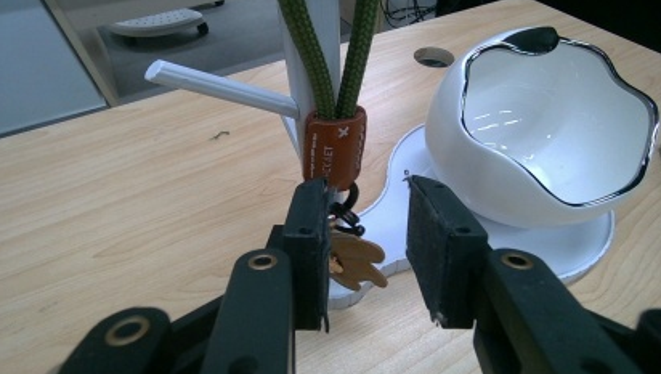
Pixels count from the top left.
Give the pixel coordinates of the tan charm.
(358, 259)
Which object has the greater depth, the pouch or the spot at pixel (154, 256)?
No pouch in view
